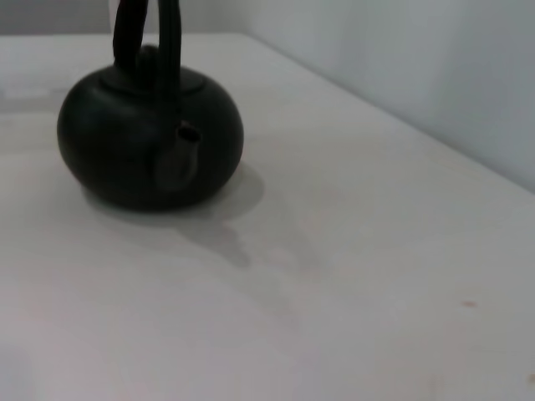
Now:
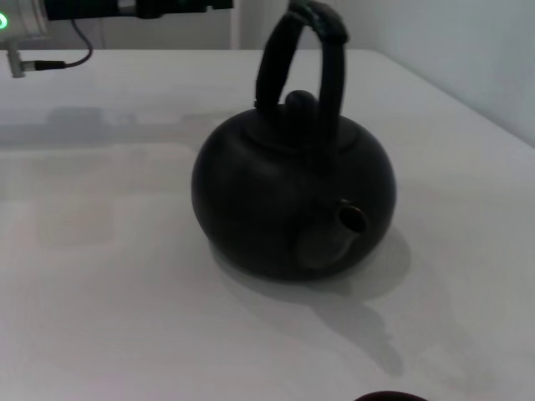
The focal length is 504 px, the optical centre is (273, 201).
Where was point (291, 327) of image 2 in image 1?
[157, 245]
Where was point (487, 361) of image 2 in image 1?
[317, 252]
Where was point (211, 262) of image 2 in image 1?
[85, 204]
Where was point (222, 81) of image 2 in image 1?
[95, 61]
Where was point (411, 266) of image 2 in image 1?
[263, 194]
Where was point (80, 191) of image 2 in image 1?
out of view
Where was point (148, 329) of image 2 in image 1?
[25, 257]
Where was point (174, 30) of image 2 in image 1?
[50, 24]
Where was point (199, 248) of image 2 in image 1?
[72, 194]
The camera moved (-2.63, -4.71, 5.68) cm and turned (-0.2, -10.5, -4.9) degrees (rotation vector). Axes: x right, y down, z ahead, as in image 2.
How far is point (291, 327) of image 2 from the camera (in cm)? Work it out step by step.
In image 1: (157, 245)
Lens distortion: small
Corrected for the turn = (157, 245) rotated by (0.2, 10.5, 4.9) degrees = (248, 236)
Disparity in y = 236 - 327 = -91 px
Pixels from centre = 236 - 201 = 35 px
Depth = (focal length * move down - pixels from centre * move ahead) / disparity = (504 * (-4.71) - 35 * 5.68) / (-91) = (-2373.84 - 198.8) / (-91) = -2572.64 / (-91) = 28.3 cm
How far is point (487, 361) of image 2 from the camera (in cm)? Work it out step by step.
In image 1: (317, 252)
Lens distortion: small
Corrected for the turn = (317, 252) rotated by (0.2, 10.5, 4.9) degrees = (408, 260)
Disparity in y = 260 - 361 = -101 px
Pixels from centre = 260 - 201 = 59 px
Depth = (focal length * move down - pixels from centre * move ahead) / disparity = (504 * (-4.71) - 59 * 5.68) / (-101) = (-2373.84 - 335.12) / (-101) = -2708.96 / (-101) = 26.8 cm
